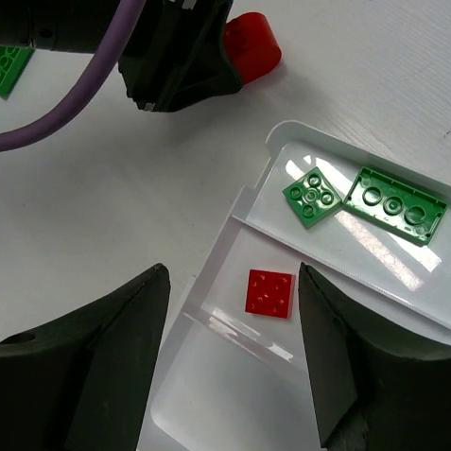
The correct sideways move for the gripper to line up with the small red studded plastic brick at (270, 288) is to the right.
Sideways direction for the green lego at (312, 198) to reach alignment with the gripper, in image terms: left.
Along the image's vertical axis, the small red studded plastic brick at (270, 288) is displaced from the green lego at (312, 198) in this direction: down.
